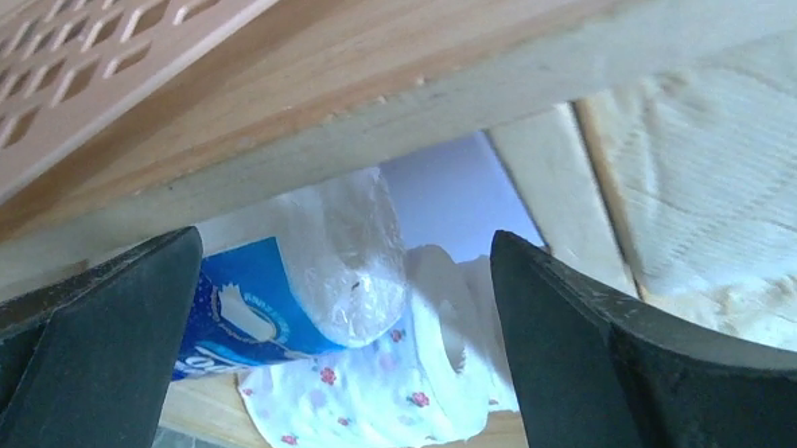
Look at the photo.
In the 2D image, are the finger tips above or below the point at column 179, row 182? below
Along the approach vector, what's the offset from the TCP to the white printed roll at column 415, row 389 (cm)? 0.5 cm
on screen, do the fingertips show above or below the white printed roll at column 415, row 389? above
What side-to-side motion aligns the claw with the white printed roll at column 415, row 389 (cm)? 2.3 cm to the right
